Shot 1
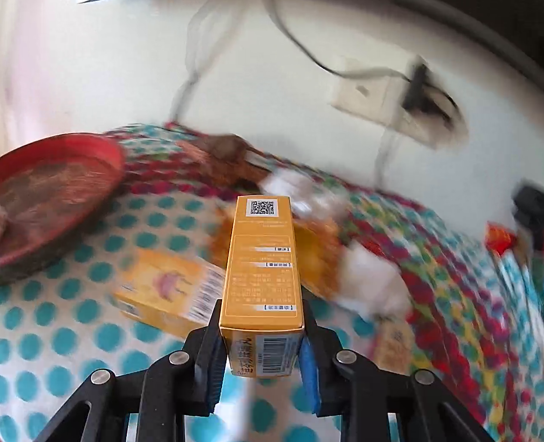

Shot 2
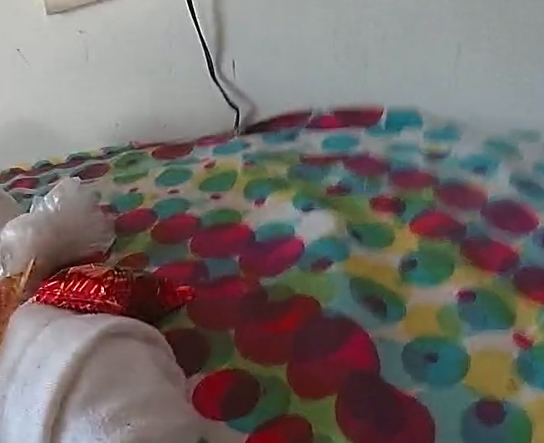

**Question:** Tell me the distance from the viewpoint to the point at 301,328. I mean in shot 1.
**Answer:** That's 8.5 cm.

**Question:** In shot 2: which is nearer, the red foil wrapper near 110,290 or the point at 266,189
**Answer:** The red foil wrapper near 110,290, by the look of it.

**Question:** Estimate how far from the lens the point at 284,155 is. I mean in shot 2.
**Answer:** The point at 284,155 sits about 31.4 cm away.

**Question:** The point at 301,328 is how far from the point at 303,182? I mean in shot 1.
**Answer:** About 24.1 cm apart.

